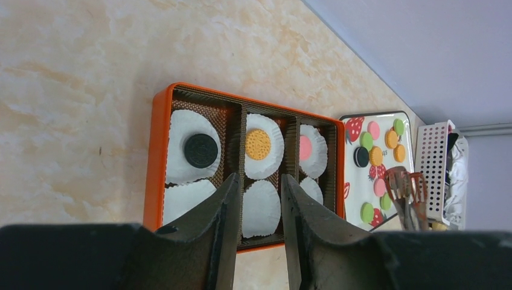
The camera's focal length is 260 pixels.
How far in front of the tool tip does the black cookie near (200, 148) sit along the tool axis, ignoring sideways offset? About 139mm along the axis.
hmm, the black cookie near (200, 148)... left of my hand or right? Left, I think.
